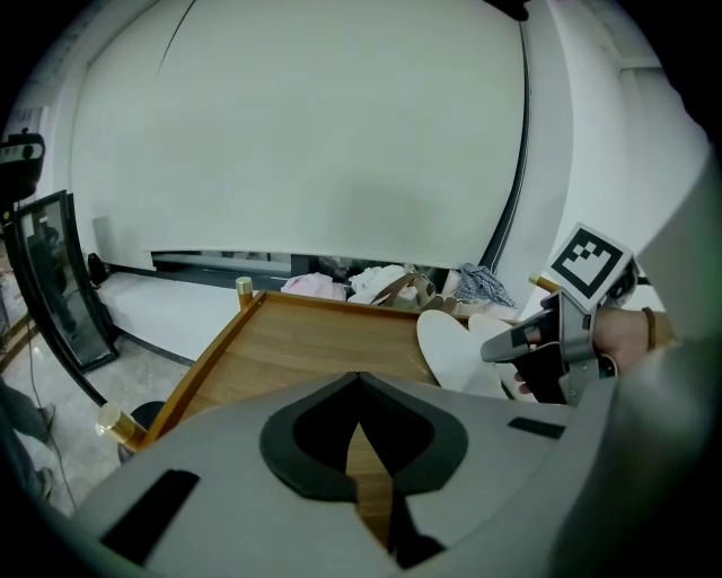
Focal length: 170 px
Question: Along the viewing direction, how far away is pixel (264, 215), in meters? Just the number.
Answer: 0.534

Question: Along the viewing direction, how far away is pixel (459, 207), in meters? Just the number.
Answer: 0.590

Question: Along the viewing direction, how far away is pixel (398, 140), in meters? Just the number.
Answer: 0.450

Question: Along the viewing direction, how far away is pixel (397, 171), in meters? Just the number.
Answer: 0.507

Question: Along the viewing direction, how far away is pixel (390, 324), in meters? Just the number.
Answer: 0.275

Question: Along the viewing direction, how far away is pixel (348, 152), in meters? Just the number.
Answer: 0.464

